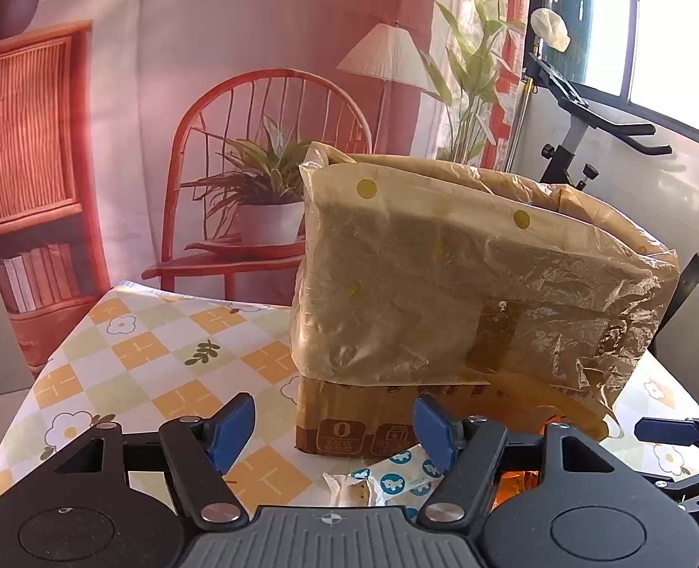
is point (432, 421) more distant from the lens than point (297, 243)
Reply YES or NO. NO.
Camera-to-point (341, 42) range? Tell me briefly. The z-distance from the camera to point (341, 42) is 59.3 cm.
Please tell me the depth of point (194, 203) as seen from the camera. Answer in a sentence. The distance between the camera and point (194, 203) comes out to 59.8 cm.
